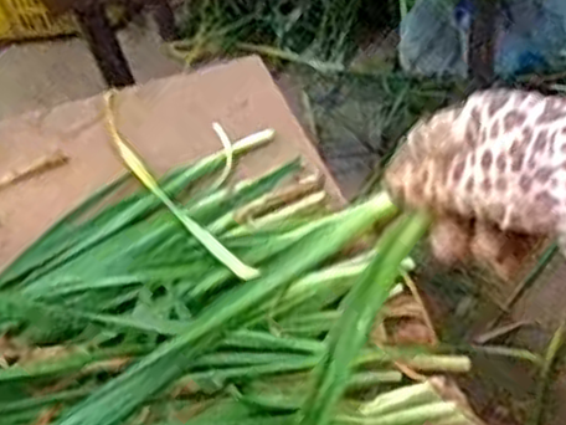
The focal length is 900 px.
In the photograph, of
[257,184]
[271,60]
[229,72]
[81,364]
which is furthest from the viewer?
[271,60]

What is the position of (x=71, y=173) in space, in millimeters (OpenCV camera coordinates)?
(-171, -32, 766)

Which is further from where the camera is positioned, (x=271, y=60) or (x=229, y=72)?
(x=271, y=60)

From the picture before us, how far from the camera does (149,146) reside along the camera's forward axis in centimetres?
76.8

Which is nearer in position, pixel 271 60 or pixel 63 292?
pixel 63 292

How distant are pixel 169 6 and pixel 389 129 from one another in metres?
0.439

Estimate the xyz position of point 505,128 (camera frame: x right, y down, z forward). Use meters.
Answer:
(0.090, -0.034, 0.356)

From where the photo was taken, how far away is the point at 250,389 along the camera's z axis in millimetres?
542

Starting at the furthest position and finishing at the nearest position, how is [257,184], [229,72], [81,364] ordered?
1. [229,72]
2. [257,184]
3. [81,364]

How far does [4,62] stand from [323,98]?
0.533m

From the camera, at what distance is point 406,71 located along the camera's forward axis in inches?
53.28

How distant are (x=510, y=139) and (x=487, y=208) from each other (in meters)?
0.030

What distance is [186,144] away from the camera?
76.0 centimetres

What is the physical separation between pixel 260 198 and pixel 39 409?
216 millimetres

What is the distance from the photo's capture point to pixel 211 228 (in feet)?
2.127

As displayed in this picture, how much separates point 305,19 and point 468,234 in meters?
1.119

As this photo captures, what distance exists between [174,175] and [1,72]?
34.52 inches

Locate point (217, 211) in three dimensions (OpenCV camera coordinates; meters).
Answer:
(-0.046, -0.001, 0.671)

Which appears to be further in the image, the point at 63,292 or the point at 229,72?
the point at 229,72

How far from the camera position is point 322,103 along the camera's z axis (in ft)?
4.566

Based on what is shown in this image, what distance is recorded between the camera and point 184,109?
2.620ft

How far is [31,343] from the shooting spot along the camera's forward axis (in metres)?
0.573

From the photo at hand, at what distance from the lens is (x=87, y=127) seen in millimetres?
806
